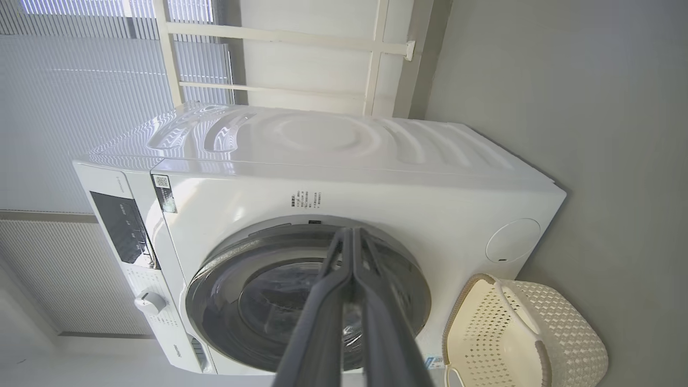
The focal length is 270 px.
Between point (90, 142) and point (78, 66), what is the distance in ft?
1.06

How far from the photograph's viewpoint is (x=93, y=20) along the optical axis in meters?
0.91

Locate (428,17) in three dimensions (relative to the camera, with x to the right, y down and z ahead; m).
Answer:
(0.278, -0.609, 0.881)

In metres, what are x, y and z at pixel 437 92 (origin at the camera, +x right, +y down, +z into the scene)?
(0.334, -0.377, 0.959)

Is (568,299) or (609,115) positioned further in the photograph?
(568,299)

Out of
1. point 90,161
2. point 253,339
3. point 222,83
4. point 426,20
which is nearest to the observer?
point 90,161

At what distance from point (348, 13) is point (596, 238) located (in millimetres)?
1009

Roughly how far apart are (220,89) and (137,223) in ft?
2.73

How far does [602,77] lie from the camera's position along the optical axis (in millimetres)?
390

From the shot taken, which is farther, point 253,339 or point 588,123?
point 253,339

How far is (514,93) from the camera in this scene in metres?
0.59

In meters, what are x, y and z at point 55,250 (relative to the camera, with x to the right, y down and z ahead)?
(-1.626, 0.307, 1.368)

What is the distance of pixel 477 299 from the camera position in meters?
0.52

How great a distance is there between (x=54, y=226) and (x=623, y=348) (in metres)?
2.15

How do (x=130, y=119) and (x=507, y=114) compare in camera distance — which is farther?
(x=130, y=119)

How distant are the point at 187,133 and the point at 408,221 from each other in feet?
1.40

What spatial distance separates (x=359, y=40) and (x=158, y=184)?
0.89 meters

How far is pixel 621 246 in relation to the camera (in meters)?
0.36

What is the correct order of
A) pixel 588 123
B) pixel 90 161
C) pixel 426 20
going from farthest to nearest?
pixel 426 20 → pixel 588 123 → pixel 90 161

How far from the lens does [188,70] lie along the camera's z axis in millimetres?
1011

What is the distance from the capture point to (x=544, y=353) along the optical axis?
32.2 centimetres

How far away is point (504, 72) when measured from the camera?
2.045 ft

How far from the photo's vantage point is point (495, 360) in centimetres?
56.0
